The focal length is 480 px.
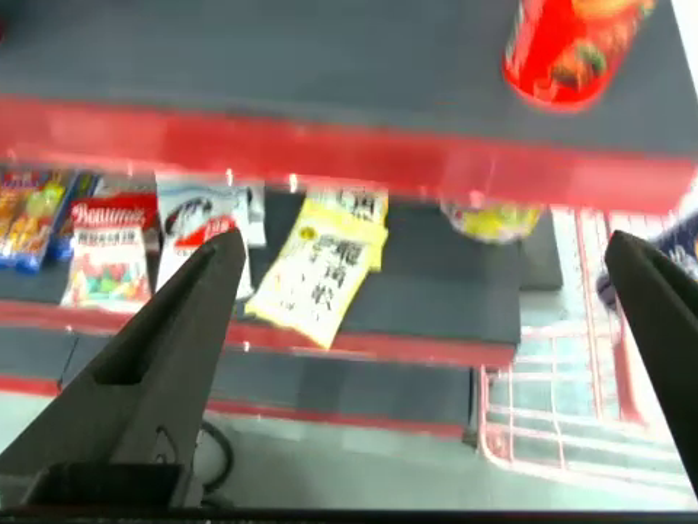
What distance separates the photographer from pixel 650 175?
0.272 meters

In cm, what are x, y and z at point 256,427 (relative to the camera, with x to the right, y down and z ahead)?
(-20.4, 37.0, 108.1)

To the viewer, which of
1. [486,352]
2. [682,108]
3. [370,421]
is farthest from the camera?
[370,421]

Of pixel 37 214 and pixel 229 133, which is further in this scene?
pixel 37 214

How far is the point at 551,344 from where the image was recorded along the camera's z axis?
1.132 meters

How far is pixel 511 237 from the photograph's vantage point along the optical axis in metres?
0.695

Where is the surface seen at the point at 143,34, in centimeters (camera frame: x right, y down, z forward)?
(-13.3, -14.8, 32.0)

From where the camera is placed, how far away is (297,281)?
662 mm

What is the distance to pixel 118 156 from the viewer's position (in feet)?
1.025

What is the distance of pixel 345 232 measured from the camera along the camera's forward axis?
0.695 meters

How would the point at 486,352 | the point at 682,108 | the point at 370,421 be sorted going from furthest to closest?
the point at 370,421 > the point at 486,352 > the point at 682,108

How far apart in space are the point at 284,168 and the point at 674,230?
15.45 inches

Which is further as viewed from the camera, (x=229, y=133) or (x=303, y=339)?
(x=303, y=339)

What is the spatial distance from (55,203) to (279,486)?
71.2 cm

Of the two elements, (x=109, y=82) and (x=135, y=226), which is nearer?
(x=109, y=82)

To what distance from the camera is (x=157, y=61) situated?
0.306m

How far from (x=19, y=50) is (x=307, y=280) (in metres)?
0.409

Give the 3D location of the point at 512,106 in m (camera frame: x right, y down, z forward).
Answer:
(0.098, -0.093, 0.279)

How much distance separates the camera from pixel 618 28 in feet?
0.743

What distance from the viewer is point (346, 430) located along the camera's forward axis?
107.2cm

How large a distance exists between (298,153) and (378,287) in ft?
1.334

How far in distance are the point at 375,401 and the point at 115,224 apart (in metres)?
0.598

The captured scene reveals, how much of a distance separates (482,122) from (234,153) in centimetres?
15.1
